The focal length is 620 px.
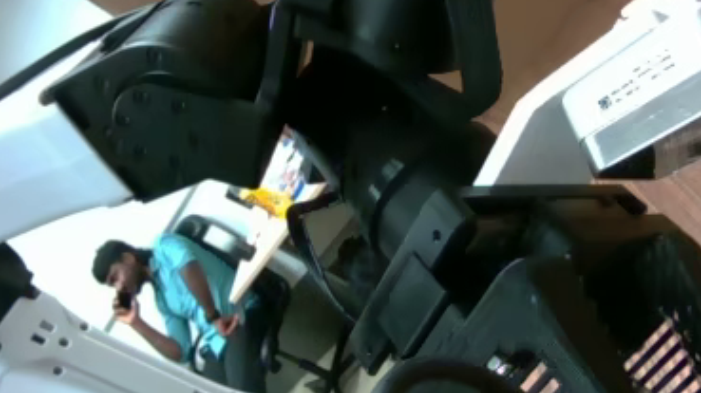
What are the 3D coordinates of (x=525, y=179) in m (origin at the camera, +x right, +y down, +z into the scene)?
(0.050, -0.005, 0.175)

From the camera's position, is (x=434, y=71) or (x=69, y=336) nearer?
(x=434, y=71)

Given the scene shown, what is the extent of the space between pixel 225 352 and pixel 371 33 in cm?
239.2

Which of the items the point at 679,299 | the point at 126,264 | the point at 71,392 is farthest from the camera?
the point at 126,264

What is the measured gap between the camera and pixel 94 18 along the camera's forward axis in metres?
2.35

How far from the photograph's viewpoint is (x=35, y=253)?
2827mm

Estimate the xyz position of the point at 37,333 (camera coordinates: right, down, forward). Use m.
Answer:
(-0.188, 0.082, 0.370)

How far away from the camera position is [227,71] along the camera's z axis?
21.7 cm

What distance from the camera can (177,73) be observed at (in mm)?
214

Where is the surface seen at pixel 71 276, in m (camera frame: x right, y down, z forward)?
(-1.296, 0.373, 2.883)

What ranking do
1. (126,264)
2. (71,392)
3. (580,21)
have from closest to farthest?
(71,392) < (580,21) < (126,264)

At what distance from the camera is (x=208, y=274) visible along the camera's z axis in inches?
97.19

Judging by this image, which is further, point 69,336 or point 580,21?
point 580,21

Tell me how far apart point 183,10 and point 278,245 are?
204.5 cm

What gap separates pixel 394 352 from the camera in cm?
17.9

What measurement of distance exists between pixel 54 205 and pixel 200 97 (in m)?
0.10

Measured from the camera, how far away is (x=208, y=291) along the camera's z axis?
96.59 inches

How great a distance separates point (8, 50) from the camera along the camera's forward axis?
2413mm

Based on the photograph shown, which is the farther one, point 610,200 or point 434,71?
point 434,71

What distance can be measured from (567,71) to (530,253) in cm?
5.0

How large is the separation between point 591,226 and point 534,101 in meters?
0.04

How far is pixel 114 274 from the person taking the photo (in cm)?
265.6

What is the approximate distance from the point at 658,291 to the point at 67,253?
9.793ft
